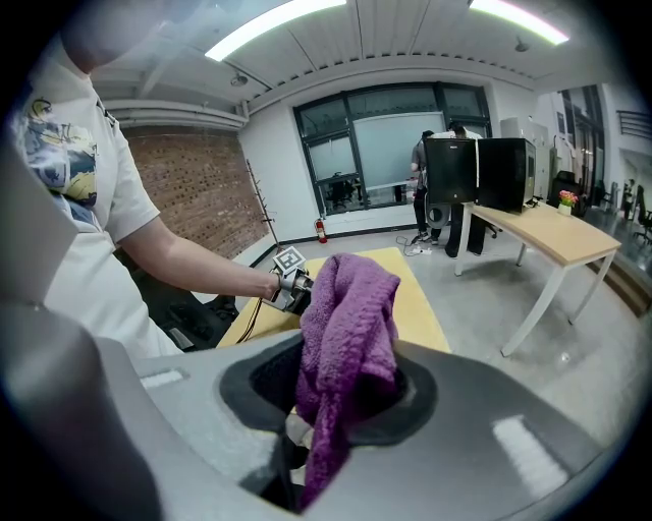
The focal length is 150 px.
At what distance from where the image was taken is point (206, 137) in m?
1.523

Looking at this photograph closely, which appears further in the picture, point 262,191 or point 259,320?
point 262,191

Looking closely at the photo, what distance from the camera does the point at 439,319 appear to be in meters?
0.951

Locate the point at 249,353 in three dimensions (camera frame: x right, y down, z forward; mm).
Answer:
(-42, 49, 67)

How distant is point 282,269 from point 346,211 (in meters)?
2.604

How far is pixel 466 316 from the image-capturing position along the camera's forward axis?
88.0 cm

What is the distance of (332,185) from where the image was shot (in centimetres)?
258.4

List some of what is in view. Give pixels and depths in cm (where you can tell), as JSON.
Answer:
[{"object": "cloth", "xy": [347, 336]}, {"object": "table", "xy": [413, 295], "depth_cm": 39.2}]

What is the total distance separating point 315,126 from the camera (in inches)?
84.87

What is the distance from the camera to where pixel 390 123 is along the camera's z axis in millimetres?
1935

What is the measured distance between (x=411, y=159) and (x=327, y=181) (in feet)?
4.804

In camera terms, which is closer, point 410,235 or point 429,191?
point 429,191

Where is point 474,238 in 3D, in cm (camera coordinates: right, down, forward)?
(156.2, -21.5, 133.3)

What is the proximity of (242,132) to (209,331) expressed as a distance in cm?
308.5

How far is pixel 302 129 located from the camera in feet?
7.145

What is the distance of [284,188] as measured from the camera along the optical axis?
2.502m

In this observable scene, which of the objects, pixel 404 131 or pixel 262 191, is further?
pixel 262 191

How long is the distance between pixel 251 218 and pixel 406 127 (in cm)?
301.8
